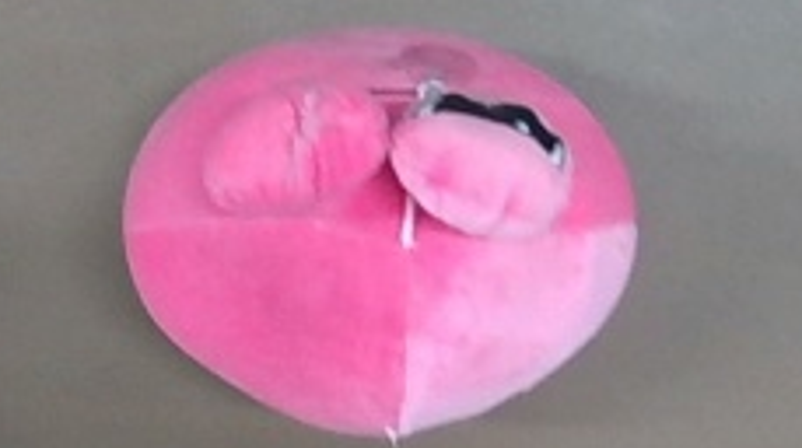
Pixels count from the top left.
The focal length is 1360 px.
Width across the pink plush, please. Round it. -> About 0.17 metres
